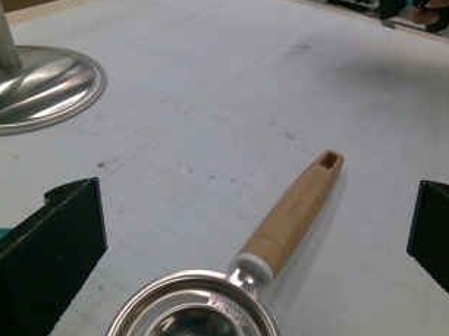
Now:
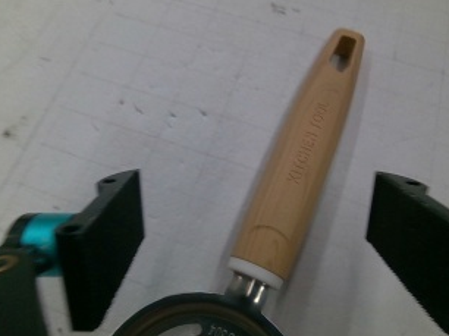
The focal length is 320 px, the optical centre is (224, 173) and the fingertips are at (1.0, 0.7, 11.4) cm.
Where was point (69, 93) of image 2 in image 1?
[147, 152]
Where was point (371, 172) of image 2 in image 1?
[345, 236]
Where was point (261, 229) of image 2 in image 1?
[263, 237]
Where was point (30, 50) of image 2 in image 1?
[129, 126]
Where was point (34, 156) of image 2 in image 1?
[115, 180]
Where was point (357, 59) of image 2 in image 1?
[338, 166]
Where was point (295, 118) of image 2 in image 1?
[293, 186]
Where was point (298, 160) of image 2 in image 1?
[293, 206]
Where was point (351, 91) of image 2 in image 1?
[332, 182]
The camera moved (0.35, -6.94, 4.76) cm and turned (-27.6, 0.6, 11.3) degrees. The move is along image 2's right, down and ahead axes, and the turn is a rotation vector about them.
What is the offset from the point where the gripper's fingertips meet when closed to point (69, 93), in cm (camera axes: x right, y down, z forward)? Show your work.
Match in image 1: (147, 152)
Lens distortion: small
Without the rotation = (147, 152) rotated by (27.6, -0.6, -11.3) degrees = (111, -1)
Disparity in y = -1 - 93 = -94 px
Pixels from centre = -1 - 173 = -174 px
Depth = (focal length * move down - pixels from centre * move ahead) / disparity = (320 * (-6.94) - (-174) * 4.76) / (-94) = (-2220.8 - (-828.24)) / (-94) = -1392.56 / (-94) = 14.8 cm
Right of the camera = (x - centre x) * depth / focal length = (69 - 224) * 14.8 / 320 = -7.2 cm
Down from the camera = (y - centre y) * depth / focal length = (93 - 173) * 14.8 / 320 = -3.7 cm
Offset = (right, down, depth) - fingertips = (-7.2, -3.7, 14.8) - (1.0, 0.7, 11.4) = (-8.2, -4.4, 3.4) cm
Would closing now pinch that exact spot? no
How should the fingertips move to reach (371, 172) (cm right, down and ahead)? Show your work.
Match in image 1: (345, 236)
Lens distortion: small
Without the rotation = (345, 236) rotated by (27.6, -0.6, -11.3) degrees = (341, 53)
Disparity in y = 53 - 172 = -119 px
Pixels from centre = 53 - 173 = -120 px
Depth = (focal length * move down - pixels from centre * move ahead) / disparity = (320 * (-6.94) - (-120) * 4.76) / (-119) = (-2220.8 - (-571.2)) / (-119) = -1649.6 / (-119) = 13.9 cm
Right of the camera = (x - centre x) * depth / focal length = (371 - 224) * 13.9 / 320 = 6.4 cm
Down from the camera = (y - centre y) * depth / focal length = (172 - 173) * 13.9 / 320 = 0.0 cm
Offset = (right, down, depth) - fingertips = (6.4, 0.0, 13.9) - (1.0, 0.7, 11.4) = (5.4, -0.7, 2.5) cm
Would closing now pinch that exact spot? no
